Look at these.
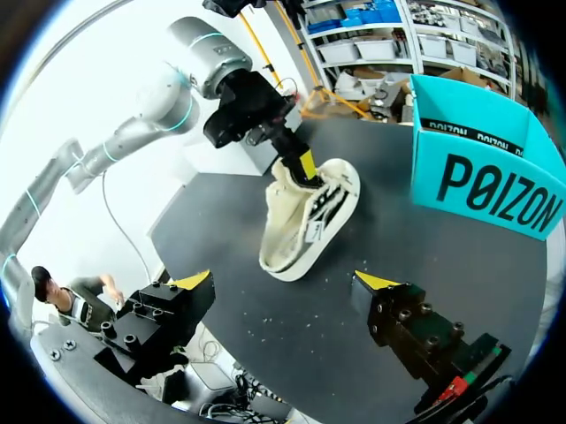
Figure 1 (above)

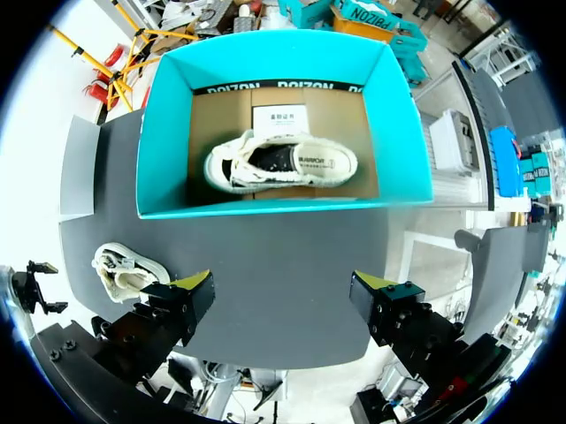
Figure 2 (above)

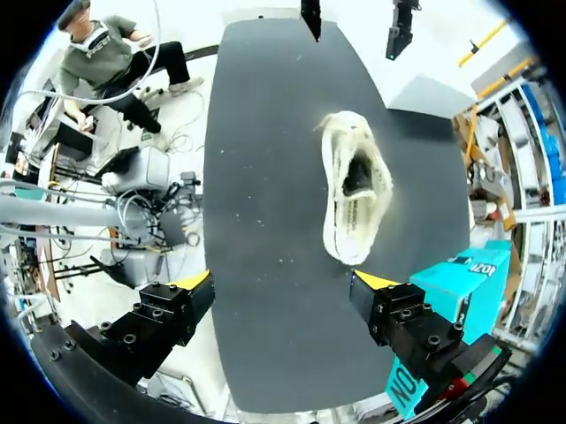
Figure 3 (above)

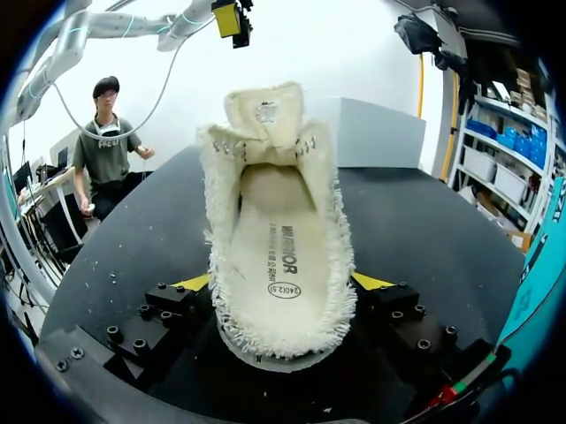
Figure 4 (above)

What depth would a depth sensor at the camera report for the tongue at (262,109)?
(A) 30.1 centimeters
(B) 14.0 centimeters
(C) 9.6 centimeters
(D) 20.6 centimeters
B
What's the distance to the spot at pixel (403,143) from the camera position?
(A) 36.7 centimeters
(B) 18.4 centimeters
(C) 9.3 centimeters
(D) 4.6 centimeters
A
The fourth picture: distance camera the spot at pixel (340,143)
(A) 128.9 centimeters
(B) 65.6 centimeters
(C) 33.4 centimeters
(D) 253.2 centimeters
C
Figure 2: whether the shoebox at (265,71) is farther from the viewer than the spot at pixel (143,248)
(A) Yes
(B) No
B
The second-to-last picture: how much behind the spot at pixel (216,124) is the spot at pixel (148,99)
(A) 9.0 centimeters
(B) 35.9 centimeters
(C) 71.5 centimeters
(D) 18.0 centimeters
C
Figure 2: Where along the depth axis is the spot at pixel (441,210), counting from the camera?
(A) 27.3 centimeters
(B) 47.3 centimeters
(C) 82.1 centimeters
B
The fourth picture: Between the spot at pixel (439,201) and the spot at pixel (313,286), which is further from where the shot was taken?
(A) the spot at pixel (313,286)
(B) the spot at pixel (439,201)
B
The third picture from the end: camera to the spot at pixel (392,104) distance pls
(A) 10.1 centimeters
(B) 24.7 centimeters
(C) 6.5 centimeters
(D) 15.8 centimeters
B
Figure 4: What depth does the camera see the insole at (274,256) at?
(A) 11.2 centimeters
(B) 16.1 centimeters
A
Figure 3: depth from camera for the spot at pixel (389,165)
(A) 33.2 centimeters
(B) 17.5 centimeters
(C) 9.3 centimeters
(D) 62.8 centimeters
A
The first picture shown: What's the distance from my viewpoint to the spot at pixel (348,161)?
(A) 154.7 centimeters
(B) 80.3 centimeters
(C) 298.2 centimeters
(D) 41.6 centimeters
D
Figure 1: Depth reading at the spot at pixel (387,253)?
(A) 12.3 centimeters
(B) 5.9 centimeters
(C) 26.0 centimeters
C
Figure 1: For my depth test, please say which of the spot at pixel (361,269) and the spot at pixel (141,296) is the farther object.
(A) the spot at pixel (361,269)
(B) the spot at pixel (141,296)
A
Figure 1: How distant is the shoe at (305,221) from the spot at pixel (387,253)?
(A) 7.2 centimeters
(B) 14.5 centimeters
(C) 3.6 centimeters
B
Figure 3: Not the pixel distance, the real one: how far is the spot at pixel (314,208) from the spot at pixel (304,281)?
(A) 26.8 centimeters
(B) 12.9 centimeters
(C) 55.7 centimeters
B
